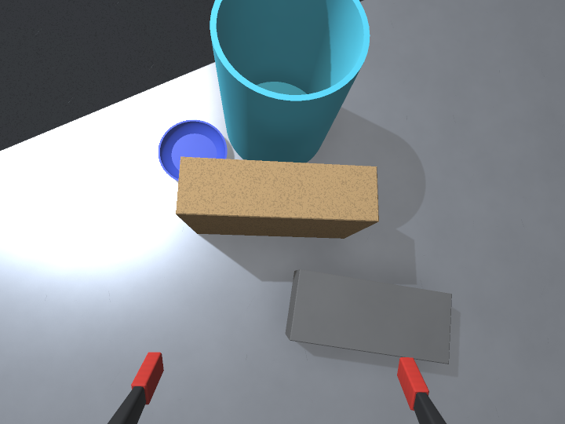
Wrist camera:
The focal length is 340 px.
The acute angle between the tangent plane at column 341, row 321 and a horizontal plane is 0 deg.
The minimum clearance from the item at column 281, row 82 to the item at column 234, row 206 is 1 inch.
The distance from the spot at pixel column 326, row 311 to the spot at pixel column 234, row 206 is 6 inches.
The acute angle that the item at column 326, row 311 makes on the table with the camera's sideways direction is 9 deg.
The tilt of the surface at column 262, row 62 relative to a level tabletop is 90 deg.
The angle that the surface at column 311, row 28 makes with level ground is 90 deg.
